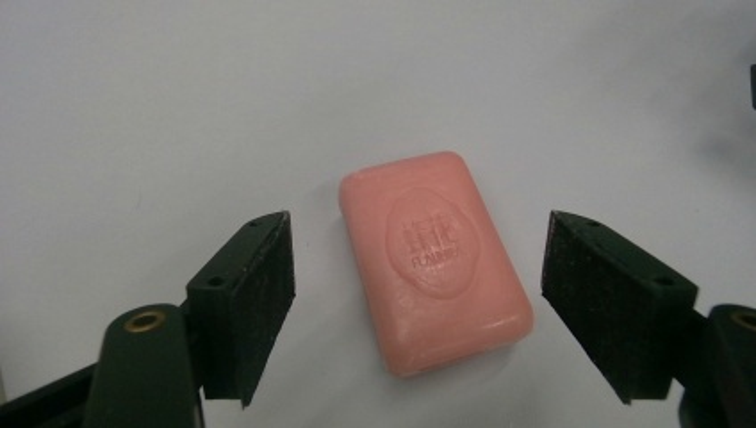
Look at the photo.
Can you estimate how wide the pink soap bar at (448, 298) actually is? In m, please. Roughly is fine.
0.05
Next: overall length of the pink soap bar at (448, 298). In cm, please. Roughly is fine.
7
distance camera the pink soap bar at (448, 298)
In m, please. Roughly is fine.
0.13
